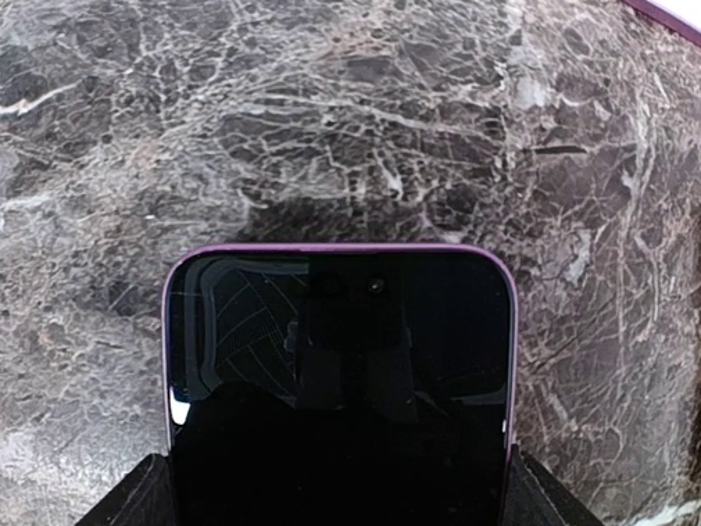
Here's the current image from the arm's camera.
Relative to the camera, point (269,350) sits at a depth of 4 in.
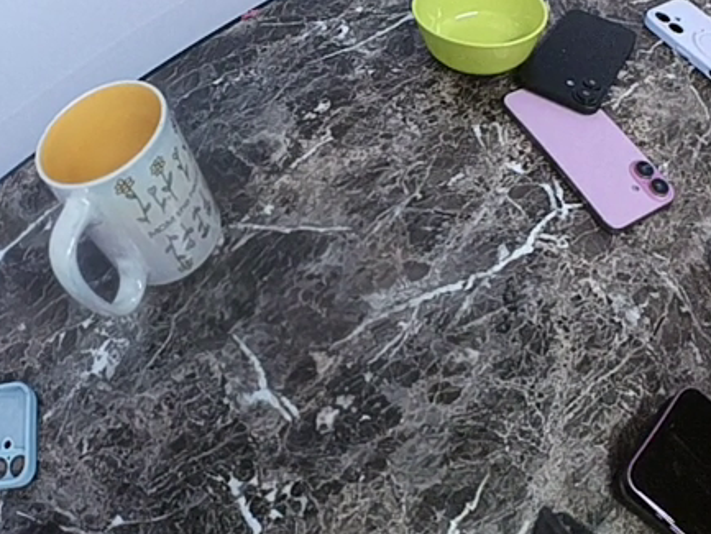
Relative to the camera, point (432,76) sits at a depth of 18 in.
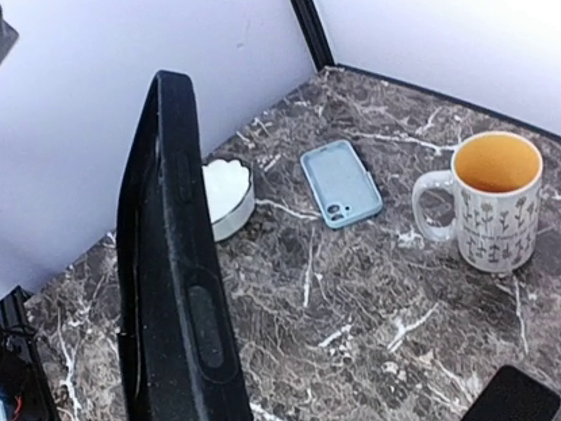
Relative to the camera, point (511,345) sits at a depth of 15 in.
